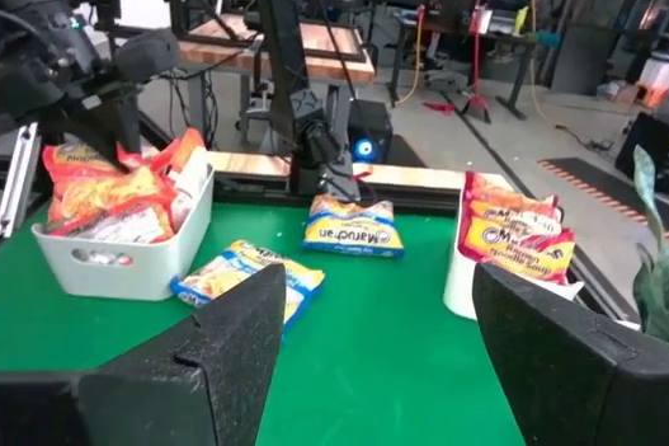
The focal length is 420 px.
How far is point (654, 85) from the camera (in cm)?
436.2
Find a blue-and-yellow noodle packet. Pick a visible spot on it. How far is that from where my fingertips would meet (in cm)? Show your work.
Where the fingertips would meet: pixel (391, 287), depth: about 10.9 cm
Blue-and-yellow noodle packet: pixel (348, 229), depth: about 54.8 cm
Forward = object depth - fingertip depth = 54.8 - 10.9 = 43.9 cm
Right of the fingertips: about -1.4 cm
Down from the fingertips: about -0.2 cm
Total distance = sqrt(forward^2 + right^2 + down^2) = sqrt(43.9^2 + (-1.4)^2 + (-0.2)^2) = 43.9 cm
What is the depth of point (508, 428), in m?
0.366
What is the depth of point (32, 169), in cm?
54.0
